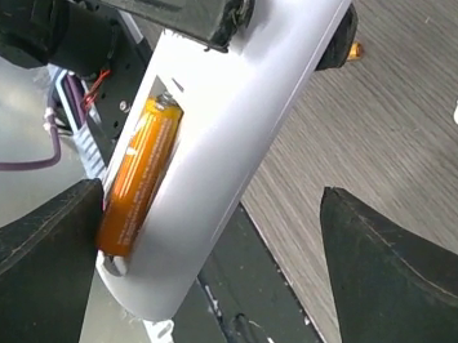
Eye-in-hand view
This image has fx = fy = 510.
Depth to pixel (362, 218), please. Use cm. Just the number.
11.4

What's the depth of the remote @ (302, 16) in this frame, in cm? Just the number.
9.8

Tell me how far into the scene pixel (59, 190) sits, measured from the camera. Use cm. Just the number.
51.5

